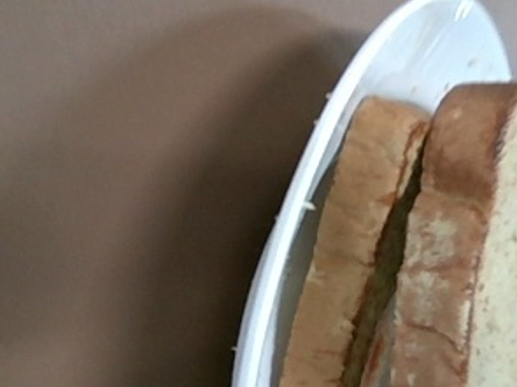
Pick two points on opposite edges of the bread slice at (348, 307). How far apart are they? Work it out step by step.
True size ~ 1.9 cm
Edges: (299, 297), (380, 315)
Size in pixels = sqrt((380 - 299)**2 + (315 - 297)**2) = 83 px
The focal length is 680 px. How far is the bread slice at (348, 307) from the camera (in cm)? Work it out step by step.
Distance from the camera = focal length * true size / size in pixels = 680 * 1.9 / 83 = 15.6 cm
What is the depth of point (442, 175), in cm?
15.3
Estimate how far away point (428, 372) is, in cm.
14.6
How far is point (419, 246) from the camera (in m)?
0.151
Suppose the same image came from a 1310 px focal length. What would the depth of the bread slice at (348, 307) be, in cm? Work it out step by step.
Distance from the camera = focal length * true size / size in pixels = 1310 * 1.9 / 83 = 30.0 cm
